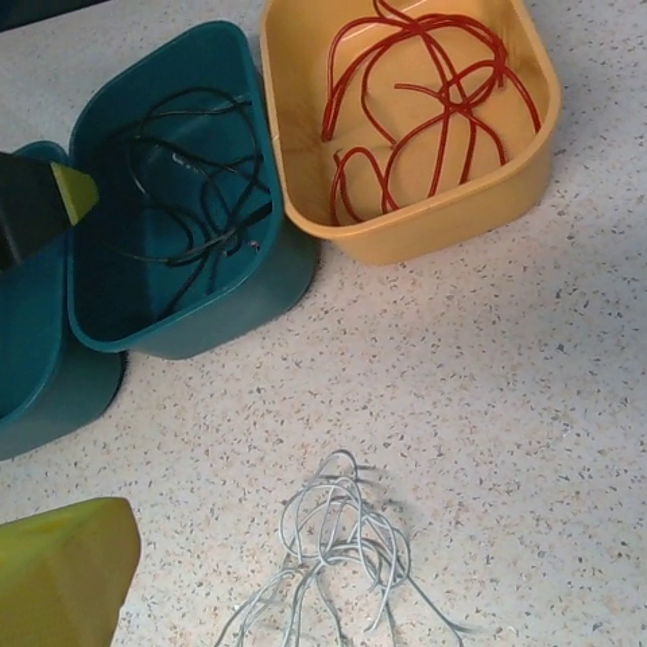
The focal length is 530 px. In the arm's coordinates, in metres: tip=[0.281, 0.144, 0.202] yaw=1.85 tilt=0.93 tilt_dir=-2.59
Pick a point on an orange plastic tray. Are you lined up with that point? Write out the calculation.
Orange plastic tray: at (299, 27)
Spot straight below the gripper: (530, 549)
Offset right in the image ≈ -0.123 m
Offset up in the image ≈ 0.367 m
Image right, in the arm's axes = (cos(yaw), sin(yaw)) = (cos(1.85), sin(1.85)) = (-0.276, 0.961)
Image up, in the arm's axes = (-sin(yaw), cos(yaw)) = (-0.961, -0.276)
Move = offset right * image right + offset up * image up = -0.123 * (-0.276, 0.961) + 0.367 * (-0.961, -0.276) = (-0.319, -0.219) m
New position = tip + move = (0.281, 0.144) + (-0.319, -0.219) = (-0.038, -0.075) m
Distance to move = sqrt((-0.319)^2 + (-0.219)^2) = 0.387 m
Lined up (within 0.02 m)? 0.387 >= 0.02, so no
